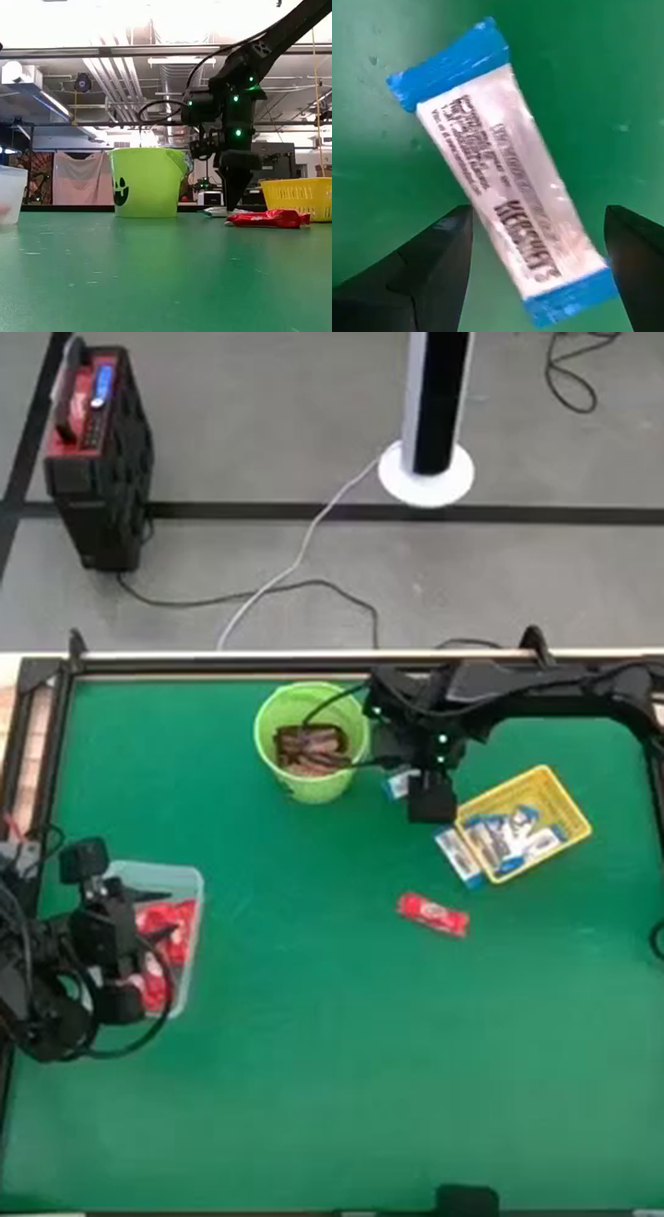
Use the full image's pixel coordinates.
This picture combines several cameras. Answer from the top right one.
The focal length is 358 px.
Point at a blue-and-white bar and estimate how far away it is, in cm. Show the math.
Position in the image: (506, 177)
Edges: (440, 51), (582, 309)
Apparent size = sqrt((582 - 440)**2 + (309 - 51)**2) = 294 px
Physical size ~ 9.6 cm
Depth = focal length * physical size / apparent size = 358 * 9.6 / 294 = 11.7 cm
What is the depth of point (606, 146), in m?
0.122
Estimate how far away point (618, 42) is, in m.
0.114
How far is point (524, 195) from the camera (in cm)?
10.8
